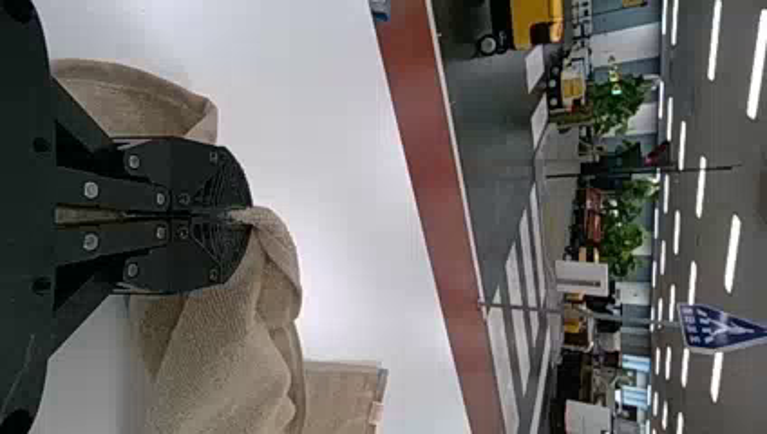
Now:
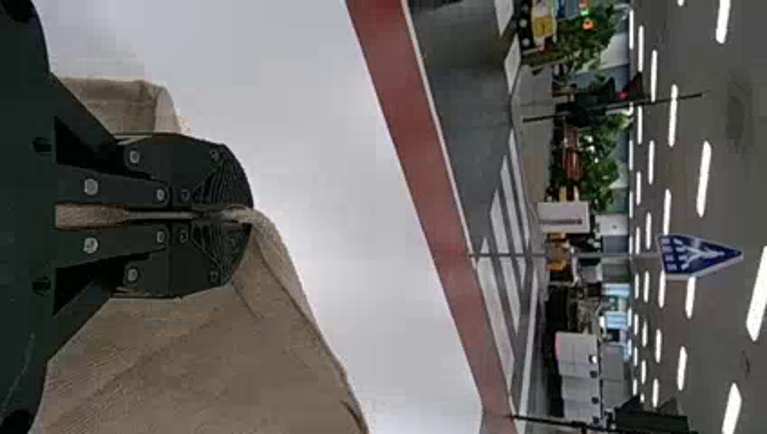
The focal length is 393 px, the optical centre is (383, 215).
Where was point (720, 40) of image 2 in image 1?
[752, 116]
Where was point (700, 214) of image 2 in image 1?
[728, 290]
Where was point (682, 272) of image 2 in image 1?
[706, 345]
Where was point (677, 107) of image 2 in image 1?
[705, 178]
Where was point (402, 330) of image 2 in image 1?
[394, 345]
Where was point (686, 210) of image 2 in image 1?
[713, 285]
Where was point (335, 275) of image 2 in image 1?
[330, 271]
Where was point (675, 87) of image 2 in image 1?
[704, 158]
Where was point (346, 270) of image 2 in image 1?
[342, 268]
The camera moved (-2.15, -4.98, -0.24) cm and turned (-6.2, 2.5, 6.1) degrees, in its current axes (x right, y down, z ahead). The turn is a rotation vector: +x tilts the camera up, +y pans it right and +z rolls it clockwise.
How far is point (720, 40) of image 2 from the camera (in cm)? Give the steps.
In image 1: (752, 116)
Lens distortion: small
With the camera's turn undone = (752, 116) rotated by (6.2, -2.5, -6.1) degrees = (720, 36)
Parallax in y = 36 − 40 = -4 px, too small to triangulate
Depth ≈ 503.4 cm
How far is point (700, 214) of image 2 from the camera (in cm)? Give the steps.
In image 1: (728, 290)
Lens distortion: small
With the camera's turn undone = (728, 290) rotated by (6.2, -2.5, -6.1) degrees = (699, 211)
Parallax in y = 211 − 214 = -3 px, too small to triangulate
Depth ≈ 635.8 cm
